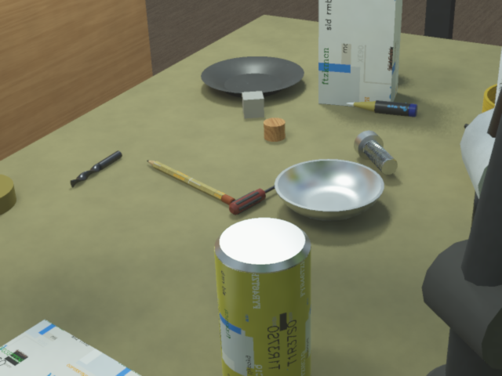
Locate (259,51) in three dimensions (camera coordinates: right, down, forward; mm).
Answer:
(13, -213, 1255)

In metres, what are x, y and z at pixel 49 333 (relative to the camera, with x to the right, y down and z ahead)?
(-0.157, 0.113, 0.629)

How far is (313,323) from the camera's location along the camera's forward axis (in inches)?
26.03

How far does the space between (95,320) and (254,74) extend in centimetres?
56.8

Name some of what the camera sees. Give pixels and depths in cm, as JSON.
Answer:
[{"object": "can", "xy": [264, 298], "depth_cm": 53.2}, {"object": "bolt", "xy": [375, 152], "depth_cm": 88.3}]

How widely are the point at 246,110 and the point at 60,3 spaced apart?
1.663 ft

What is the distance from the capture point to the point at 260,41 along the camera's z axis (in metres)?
1.294

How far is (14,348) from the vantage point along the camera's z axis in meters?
0.615

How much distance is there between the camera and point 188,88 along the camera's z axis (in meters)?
1.127

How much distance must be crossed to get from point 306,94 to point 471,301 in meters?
0.652

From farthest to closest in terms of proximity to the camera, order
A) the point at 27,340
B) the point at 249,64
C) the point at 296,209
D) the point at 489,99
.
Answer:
the point at 249,64 → the point at 489,99 → the point at 296,209 → the point at 27,340

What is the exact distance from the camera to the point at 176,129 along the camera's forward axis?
1.008 meters

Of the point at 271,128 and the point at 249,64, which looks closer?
the point at 271,128

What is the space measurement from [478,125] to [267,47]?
0.679 meters

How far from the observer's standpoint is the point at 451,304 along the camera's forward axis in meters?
0.488

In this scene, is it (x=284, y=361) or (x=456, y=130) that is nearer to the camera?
(x=284, y=361)

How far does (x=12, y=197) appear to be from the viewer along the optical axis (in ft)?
2.777

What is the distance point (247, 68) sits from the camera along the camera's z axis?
1.165 metres
